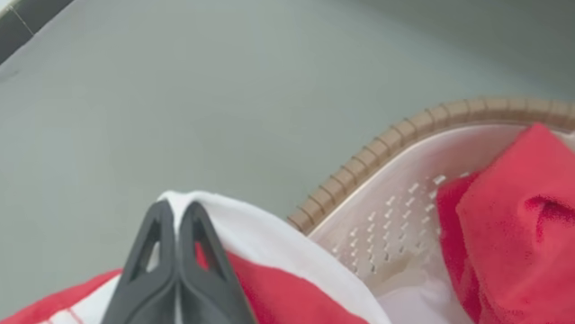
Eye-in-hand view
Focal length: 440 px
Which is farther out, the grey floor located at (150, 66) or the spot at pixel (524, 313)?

The farther one is the grey floor located at (150, 66).

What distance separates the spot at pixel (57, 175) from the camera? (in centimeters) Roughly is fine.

Its depth is about 41 cm.

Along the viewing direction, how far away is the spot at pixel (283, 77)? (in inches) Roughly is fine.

17 in, roughly.

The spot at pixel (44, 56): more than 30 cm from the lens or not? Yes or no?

Yes.

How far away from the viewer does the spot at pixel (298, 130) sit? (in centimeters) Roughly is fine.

The spot at pixel (298, 130) sits about 41 cm away.

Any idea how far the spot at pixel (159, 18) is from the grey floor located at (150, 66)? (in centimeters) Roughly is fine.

Best guess: 7 cm.

